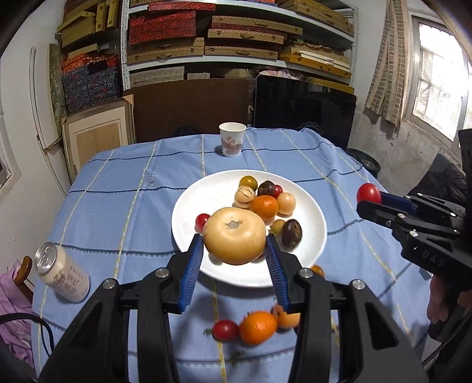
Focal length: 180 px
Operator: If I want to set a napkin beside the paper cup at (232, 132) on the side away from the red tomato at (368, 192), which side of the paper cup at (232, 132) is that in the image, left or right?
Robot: left
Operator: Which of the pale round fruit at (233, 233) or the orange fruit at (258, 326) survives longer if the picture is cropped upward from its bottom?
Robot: the pale round fruit
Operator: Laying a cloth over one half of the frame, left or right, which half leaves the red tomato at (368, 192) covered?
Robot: right
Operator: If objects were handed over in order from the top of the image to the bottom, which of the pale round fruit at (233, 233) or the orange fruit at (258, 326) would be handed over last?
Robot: the orange fruit
